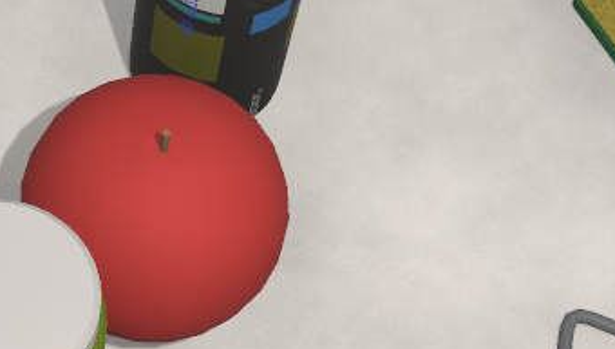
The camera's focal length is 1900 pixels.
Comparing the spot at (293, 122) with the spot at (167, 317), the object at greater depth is the spot at (293, 122).
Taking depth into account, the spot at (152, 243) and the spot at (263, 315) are 8.2 centimeters apart.
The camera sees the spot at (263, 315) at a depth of 62.4 centimeters.
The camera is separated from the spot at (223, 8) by 58.1 centimeters.
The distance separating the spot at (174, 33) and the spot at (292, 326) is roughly 10.4 centimeters.
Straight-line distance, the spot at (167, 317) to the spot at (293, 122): 11.7 centimeters.
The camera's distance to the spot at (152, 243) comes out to 55.3 centimeters.
